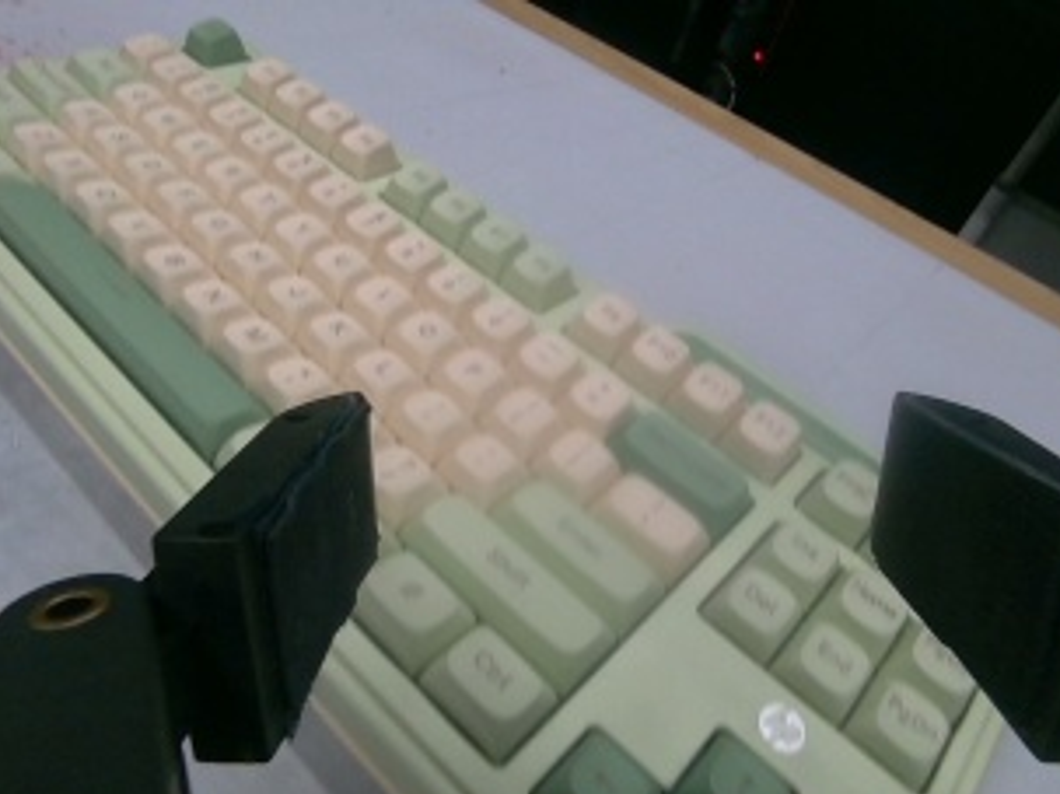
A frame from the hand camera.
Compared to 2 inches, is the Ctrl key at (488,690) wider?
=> Nope
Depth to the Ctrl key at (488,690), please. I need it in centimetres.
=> Looks like 14.4 centimetres.
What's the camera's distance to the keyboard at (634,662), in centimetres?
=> 16.2 centimetres or so.
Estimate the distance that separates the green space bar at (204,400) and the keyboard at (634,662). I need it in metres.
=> It's about 0.115 metres.
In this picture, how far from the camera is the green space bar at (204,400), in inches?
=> It's roughly 7.0 inches from the lens.
